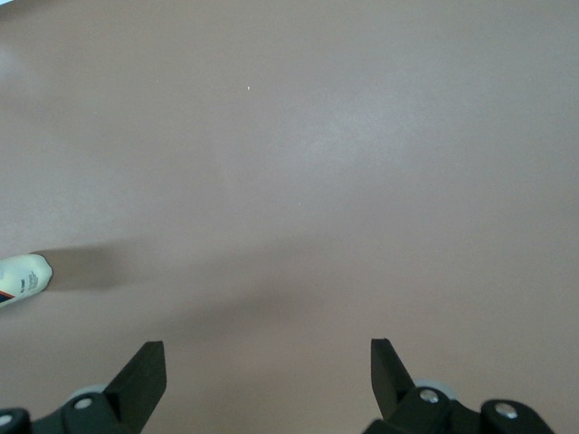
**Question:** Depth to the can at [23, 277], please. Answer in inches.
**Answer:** 21.7in

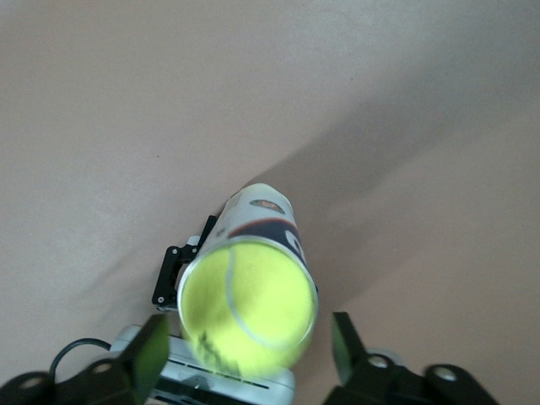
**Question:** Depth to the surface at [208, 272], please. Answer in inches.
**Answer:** 7.0in

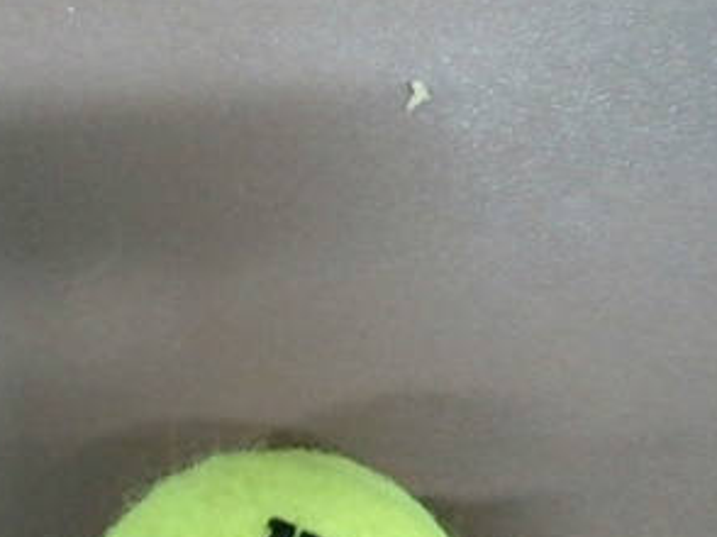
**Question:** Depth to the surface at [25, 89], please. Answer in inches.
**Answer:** 6.3in

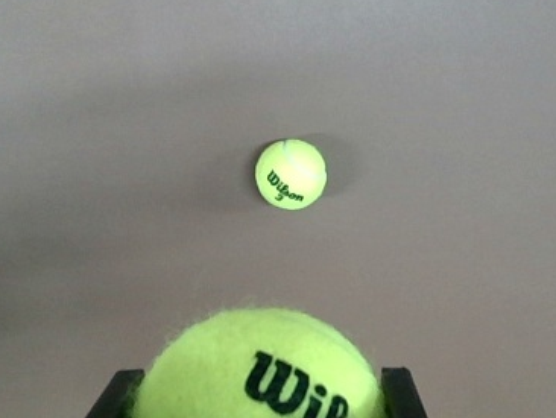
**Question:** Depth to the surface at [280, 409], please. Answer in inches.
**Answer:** 4.8in

